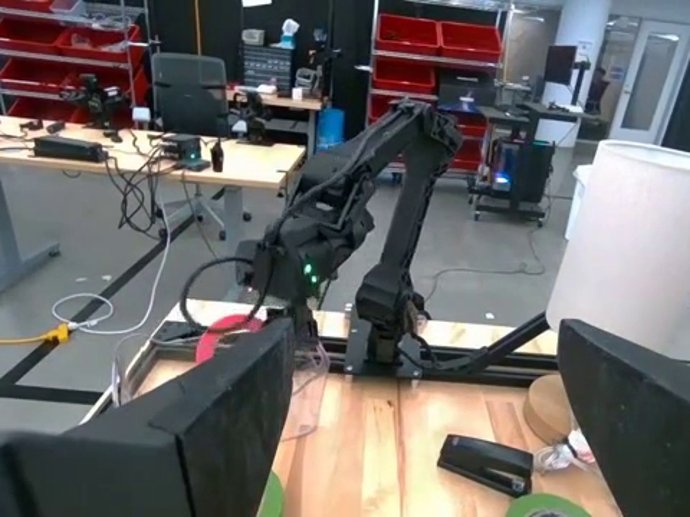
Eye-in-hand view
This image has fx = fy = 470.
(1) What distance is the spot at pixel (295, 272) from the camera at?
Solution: 18.9 in.
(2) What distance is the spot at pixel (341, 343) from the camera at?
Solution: 32.0 in.
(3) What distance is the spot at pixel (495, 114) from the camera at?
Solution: 154.7 in.
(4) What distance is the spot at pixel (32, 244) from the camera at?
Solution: 121.9 in.
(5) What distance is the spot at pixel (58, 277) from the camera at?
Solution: 108.3 in.
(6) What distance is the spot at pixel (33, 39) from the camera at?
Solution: 176.9 in.
